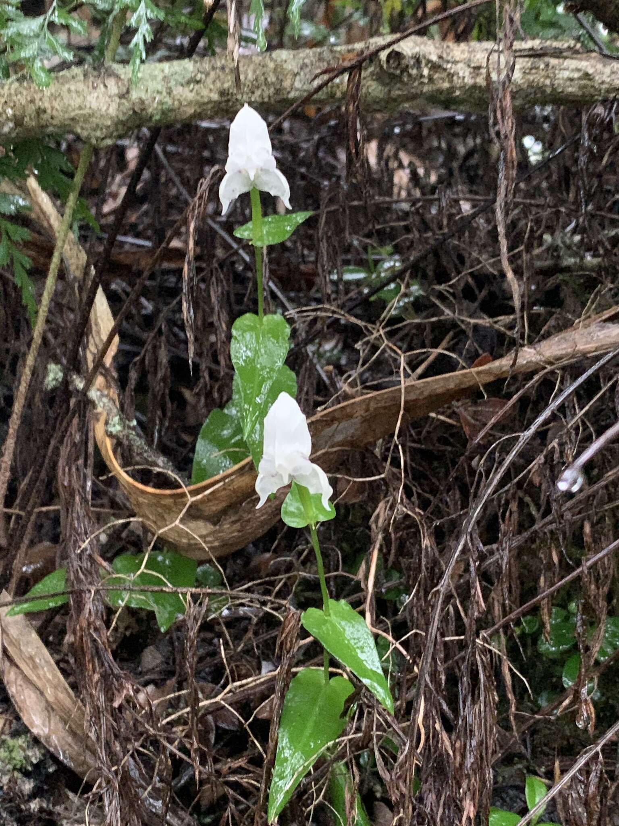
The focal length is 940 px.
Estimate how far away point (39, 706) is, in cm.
30.7
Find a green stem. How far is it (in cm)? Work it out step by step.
Location: (319, 562)
Opposite edges: (303, 486), (328, 681)
Size in pixels = √((328 − 303)² + (681 − 486)²) = 197 px
Physical size ≈ 5.2 cm
Distance = focal length × physical size ÷ size in pixels = 940 × 5.2 ÷ 197 = 24.8 cm
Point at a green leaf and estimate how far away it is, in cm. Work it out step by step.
Location: (258, 372)
Opposite edges: (256, 467), (265, 316)
Size in pixels = √((265 − 256)² + (467 − 316)²) = 151 px
Physical size ≈ 4.4 cm
Distance = focal length × physical size ÷ size in pixels = 940 × 4.4 ÷ 151 = 27.4 cm
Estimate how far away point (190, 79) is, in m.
0.302
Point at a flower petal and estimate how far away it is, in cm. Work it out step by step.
Location: (286, 434)
Opposite edges: (283, 392), (289, 472)
Size in pixels = √((289 − 283)² + (472 − 392)²) = 80 px
Physical size ≈ 2.0 cm
Distance = focal length × physical size ÷ size in pixels = 940 × 2.0 ÷ 80 = 23.5 cm
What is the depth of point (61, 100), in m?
0.301
